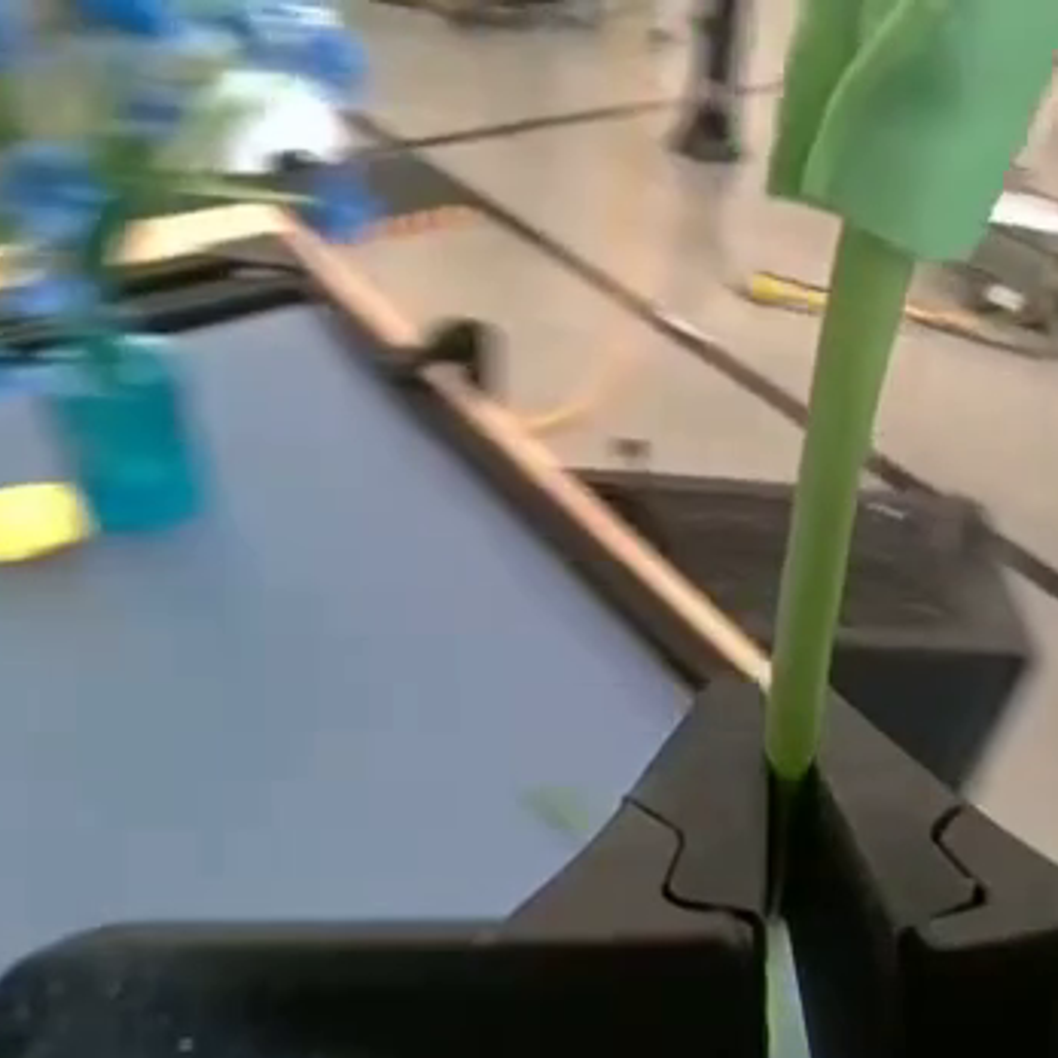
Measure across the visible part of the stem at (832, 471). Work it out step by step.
True size ≈ 4.4 cm
Edge pixels: (774, 766), (878, 240)
Apparent size = √((878 − 774)² + (766 − 240)²) = 536 px
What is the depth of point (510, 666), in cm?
48.1
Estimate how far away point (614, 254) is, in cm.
275.9
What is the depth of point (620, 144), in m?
3.414
